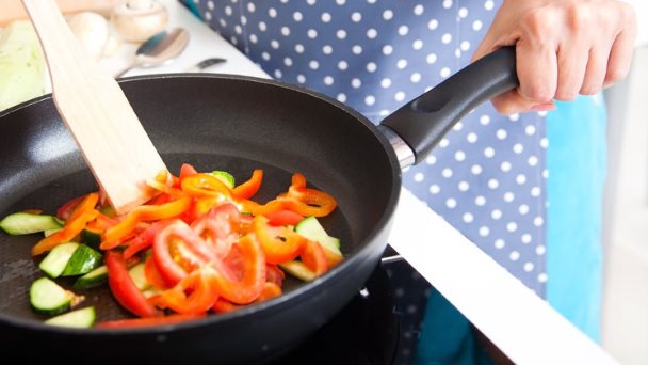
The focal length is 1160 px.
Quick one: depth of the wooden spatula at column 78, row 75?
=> The wooden spatula at column 78, row 75 sits about 74.0 cm away.
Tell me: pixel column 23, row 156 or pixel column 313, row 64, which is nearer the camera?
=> Pretty sure it's pixel column 23, row 156.
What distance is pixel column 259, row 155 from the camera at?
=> Depth: 79.7 cm.
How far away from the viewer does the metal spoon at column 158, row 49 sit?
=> It's about 97.6 cm away.
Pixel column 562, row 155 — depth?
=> Pixel column 562, row 155 sits about 96.5 cm away.
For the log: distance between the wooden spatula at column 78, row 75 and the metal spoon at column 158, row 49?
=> Looks like 24.1 cm.
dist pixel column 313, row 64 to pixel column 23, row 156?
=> 28.3 cm or so.
